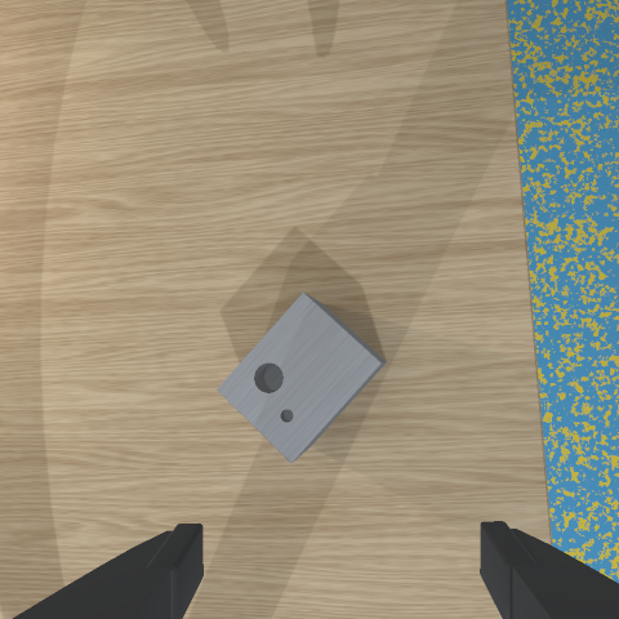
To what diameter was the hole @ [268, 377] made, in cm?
2 cm
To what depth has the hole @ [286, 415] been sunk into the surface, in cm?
1 cm
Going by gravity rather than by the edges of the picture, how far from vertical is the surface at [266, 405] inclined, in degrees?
90°
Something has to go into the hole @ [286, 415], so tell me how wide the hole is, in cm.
1 cm
